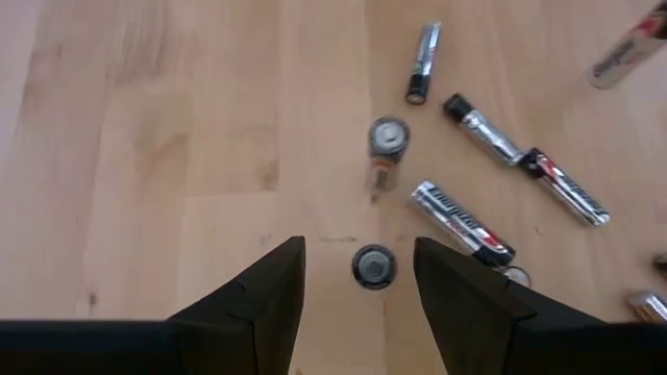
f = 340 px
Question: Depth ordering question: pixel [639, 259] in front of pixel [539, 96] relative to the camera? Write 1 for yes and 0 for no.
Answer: 1

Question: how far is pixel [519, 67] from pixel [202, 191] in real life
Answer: 16.3cm

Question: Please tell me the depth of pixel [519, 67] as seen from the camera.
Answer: 16.4cm

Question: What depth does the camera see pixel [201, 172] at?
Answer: 15.6cm

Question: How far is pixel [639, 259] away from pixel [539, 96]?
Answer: 8.2cm

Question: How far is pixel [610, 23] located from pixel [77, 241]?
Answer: 27.7cm

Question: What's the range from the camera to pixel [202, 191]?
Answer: 15.4cm

